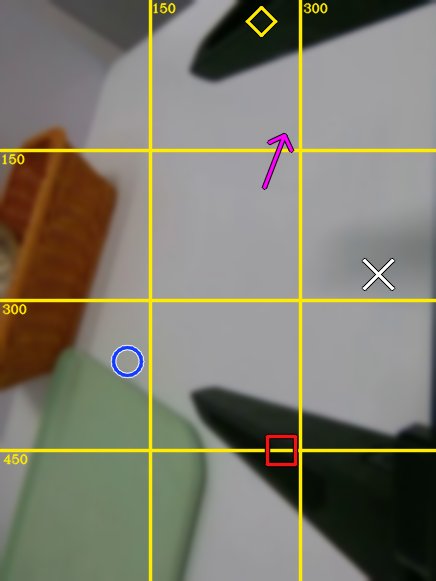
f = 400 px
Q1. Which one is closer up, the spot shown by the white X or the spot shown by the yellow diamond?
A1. Of the spot shown by the white X and the spot shown by the yellow diamond, the shallower in depth is the spot shown by the yellow diamond.

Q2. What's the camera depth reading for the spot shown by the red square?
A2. The distance from the camera to the spot shown by the red square is 3.3 inches.

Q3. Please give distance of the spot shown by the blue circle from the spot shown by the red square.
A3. The spot shown by the blue circle and the spot shown by the red square are 11.8 inches apart.

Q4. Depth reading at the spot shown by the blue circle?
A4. The camera is separated from the spot shown by the blue circle by 14.4 inches.

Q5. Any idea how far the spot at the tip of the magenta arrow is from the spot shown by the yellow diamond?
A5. The estimated distance from the spot shown by the yellow diamond to the spot at the tip of the magenta arrow is 7.7 inches.

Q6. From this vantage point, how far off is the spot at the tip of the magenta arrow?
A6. The distance between the camera and the spot at the tip of the magenta arrow comes out to 10.8 inches.

